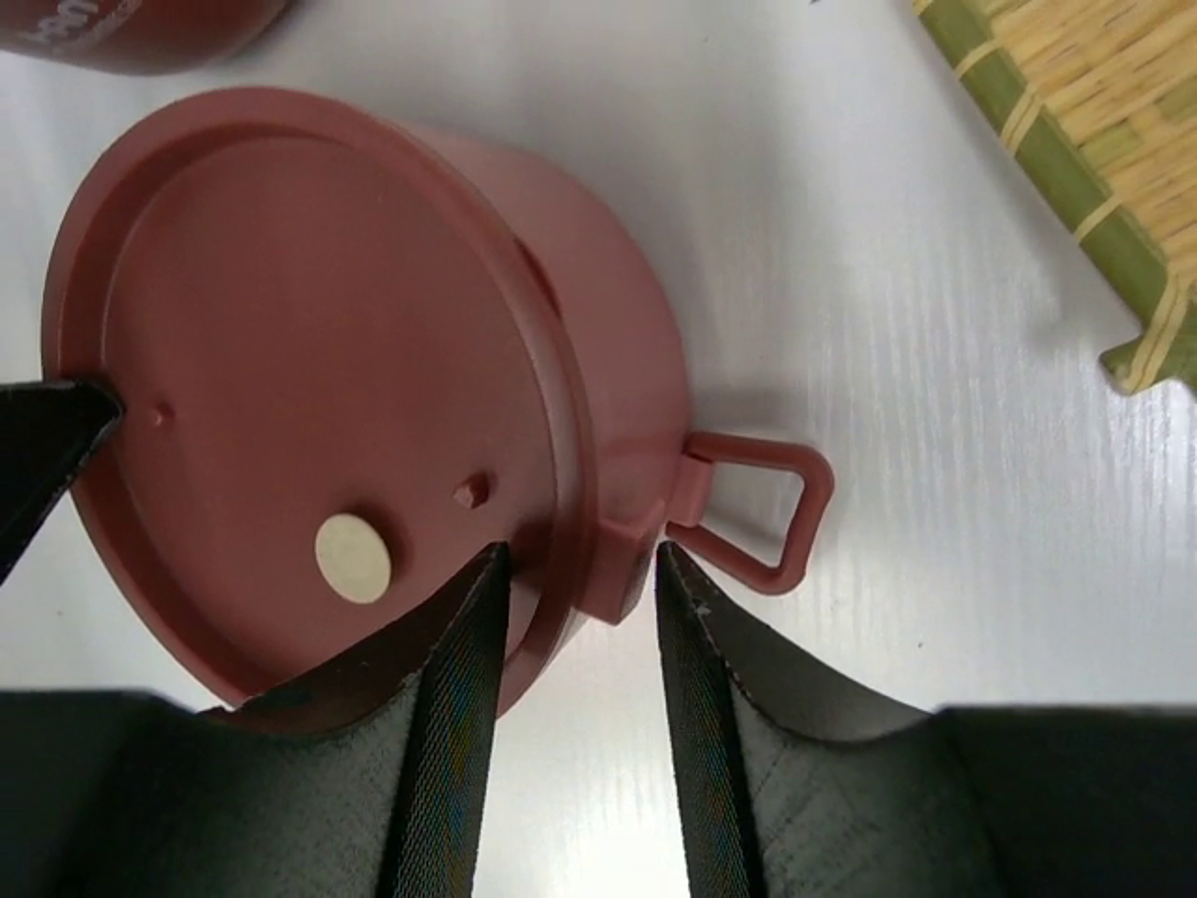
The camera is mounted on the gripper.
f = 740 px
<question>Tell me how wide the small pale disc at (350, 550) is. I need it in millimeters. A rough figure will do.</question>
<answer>20 millimetres</answer>
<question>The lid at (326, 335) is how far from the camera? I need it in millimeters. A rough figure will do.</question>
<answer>152 millimetres</answer>
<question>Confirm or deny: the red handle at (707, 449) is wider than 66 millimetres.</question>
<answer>no</answer>
